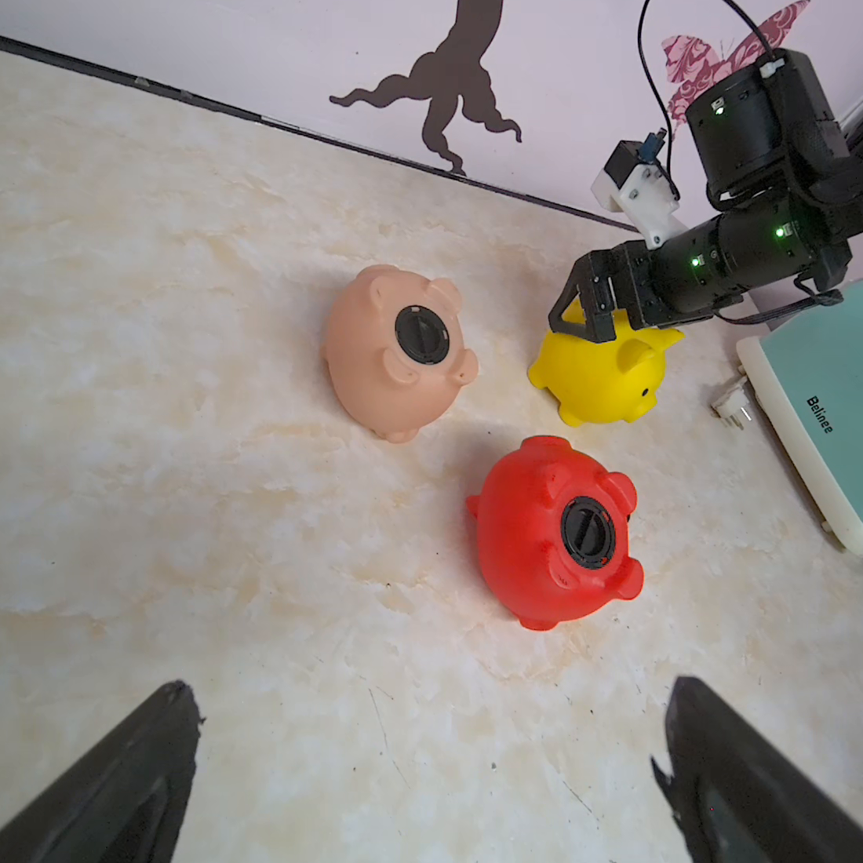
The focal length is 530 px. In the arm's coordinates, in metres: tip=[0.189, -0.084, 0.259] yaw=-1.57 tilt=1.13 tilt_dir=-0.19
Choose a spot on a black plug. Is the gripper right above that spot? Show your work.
Black plug: at (422, 334)
Going straight down, the gripper lands at: (258, 784)
Offset right in the image ≈ 0.058 m
Offset up in the image ≈ 0.244 m
Image right, in the arm's axes = (cos(yaw), sin(yaw)) = (cos(-1.57), sin(-1.57)) = (0.001, -1.000)
Image up, in the arm's axes = (-sin(yaw), cos(yaw)) = (1.000, 0.001)
Move = offset right × image right + offset up × image up = 0.058 × (0.001, -1.000) + 0.244 × (1.000, 0.001) = (0.244, -0.058) m
Goal = tip + move = (0.189, -0.084) + (0.244, -0.058) = (0.433, -0.142) m
Distance to move = √(0.244² + (-0.058)²) = 0.251 m
Lined up (within 0.02 m)? 0.251 ≥ 0.02, so no
